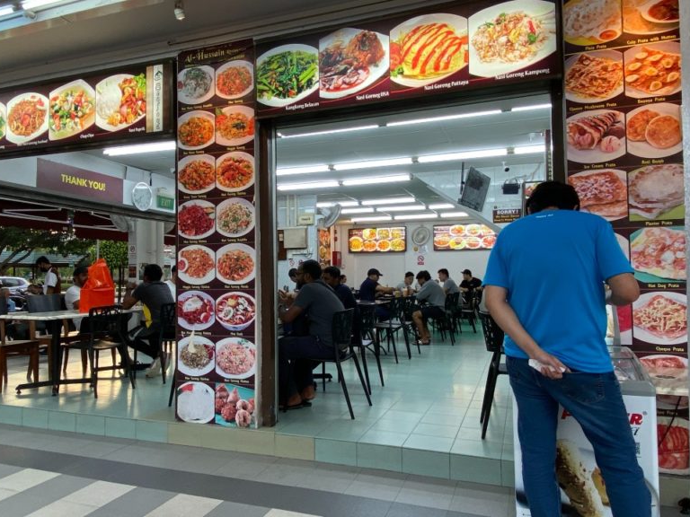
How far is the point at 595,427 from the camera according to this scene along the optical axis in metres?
1.84

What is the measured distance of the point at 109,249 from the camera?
936 inches

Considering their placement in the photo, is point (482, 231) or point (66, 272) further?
point (66, 272)

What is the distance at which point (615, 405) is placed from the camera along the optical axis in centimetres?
185

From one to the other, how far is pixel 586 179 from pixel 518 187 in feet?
20.2

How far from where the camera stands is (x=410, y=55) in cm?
333

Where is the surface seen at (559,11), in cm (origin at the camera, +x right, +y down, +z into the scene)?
(125, -145, 306)

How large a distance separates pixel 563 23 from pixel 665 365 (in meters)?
2.02

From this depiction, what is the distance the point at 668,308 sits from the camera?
113 inches

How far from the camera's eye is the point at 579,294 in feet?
6.28

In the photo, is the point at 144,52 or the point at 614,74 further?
the point at 144,52

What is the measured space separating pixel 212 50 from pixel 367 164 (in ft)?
16.5

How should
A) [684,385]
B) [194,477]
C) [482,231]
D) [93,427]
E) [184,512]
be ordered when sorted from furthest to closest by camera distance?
[482,231]
[93,427]
[194,477]
[184,512]
[684,385]

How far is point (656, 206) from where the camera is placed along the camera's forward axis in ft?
9.55

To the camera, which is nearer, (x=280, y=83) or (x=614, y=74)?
(x=614, y=74)

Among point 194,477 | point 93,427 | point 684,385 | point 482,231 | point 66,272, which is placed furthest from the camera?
point 66,272

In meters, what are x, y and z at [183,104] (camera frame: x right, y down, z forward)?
(-1.25, -1.19, 3.96)

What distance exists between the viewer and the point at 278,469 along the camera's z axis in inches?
133

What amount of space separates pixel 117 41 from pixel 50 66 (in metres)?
0.88

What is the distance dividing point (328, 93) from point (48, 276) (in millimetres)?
8563

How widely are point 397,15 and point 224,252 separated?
2040mm

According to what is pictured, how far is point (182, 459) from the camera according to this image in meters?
3.58

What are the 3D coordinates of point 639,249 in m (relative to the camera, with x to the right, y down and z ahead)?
(1.64, -0.05, 2.93)
